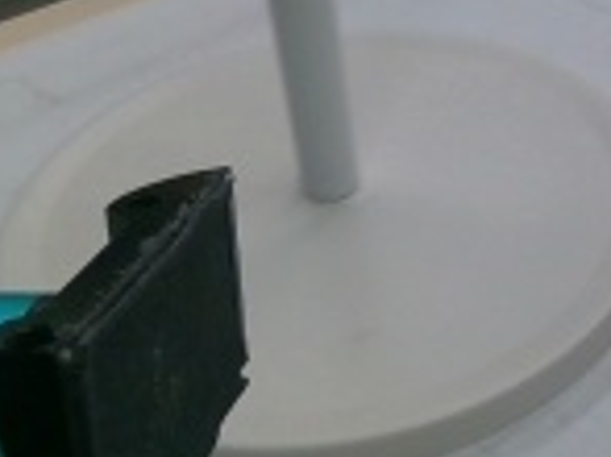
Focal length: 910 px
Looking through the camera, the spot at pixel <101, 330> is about 75 millimeters away.
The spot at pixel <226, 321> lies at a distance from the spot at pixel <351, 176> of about 192 millimeters.
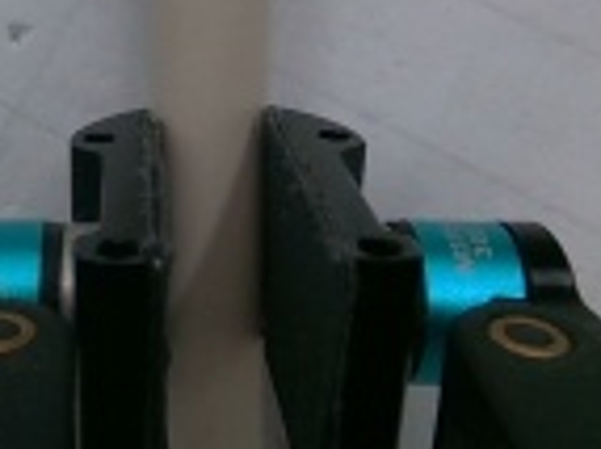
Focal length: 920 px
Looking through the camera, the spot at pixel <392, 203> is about 114 millimeters away.
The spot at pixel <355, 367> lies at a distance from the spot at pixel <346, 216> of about 12 millimeters.
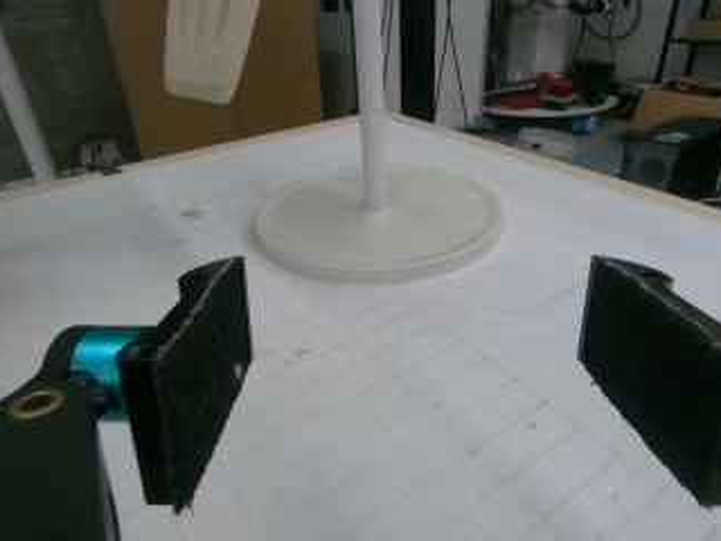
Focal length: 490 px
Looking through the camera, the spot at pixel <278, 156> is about 585 millimeters away.
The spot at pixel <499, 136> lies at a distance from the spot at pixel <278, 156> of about 2397 millimeters.
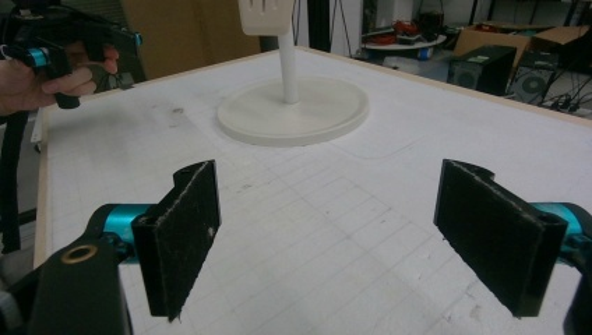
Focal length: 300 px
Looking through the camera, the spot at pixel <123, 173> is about 320 millimeters away.
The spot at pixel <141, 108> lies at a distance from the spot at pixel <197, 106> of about 93 millimeters.
